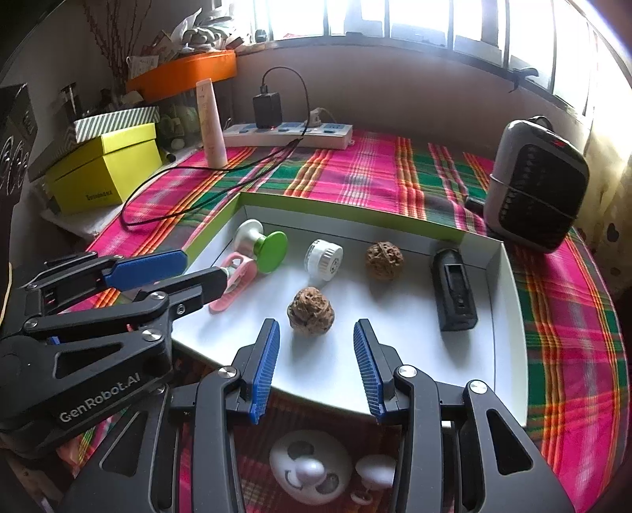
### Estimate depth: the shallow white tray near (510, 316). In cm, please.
I'd estimate 12.5 centimeters.

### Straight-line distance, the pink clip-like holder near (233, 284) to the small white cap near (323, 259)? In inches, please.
~2.7 inches

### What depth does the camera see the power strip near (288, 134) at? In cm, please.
36.6 centimeters or so.

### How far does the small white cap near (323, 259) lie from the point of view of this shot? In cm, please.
It's 16.6 centimeters away.

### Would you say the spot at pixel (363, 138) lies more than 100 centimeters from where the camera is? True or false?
false

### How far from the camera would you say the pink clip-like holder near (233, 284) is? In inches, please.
It's 6.9 inches away.

